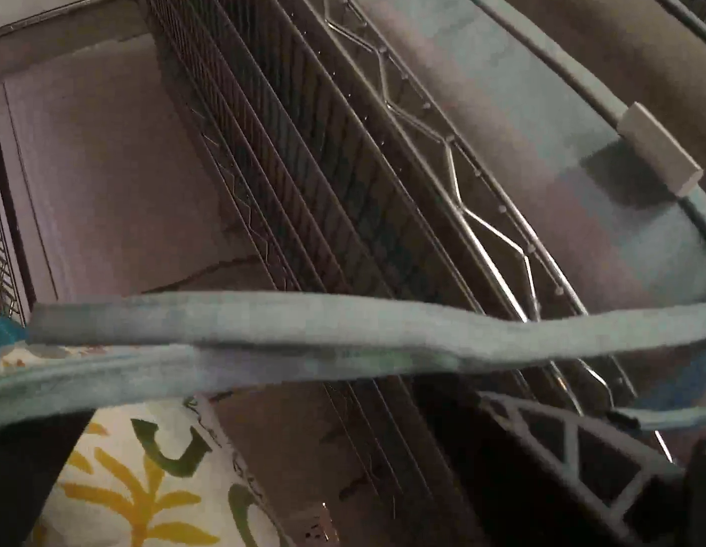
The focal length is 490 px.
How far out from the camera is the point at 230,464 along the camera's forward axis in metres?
0.271

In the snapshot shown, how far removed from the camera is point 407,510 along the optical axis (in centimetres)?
56.7

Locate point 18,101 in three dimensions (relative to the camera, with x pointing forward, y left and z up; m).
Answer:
(0.888, 0.702, 0.370)

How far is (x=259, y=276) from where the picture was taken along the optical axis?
0.799 m

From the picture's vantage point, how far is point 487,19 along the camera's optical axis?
0.880 ft

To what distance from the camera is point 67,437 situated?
0.290 feet

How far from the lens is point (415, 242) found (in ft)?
0.952

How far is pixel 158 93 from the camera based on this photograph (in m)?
0.933

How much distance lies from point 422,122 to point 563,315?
0.347ft

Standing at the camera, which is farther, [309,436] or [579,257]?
[309,436]

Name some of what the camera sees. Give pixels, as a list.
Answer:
- pale blue strap (318, 327)

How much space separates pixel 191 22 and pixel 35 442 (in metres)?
0.606

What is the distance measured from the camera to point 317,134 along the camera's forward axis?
347 mm

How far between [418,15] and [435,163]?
0.330 ft

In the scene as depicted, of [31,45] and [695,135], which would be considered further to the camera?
[31,45]

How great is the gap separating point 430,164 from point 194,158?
75.1 cm

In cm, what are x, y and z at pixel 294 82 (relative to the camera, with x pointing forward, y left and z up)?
(33.6, 3.8, 13.6)
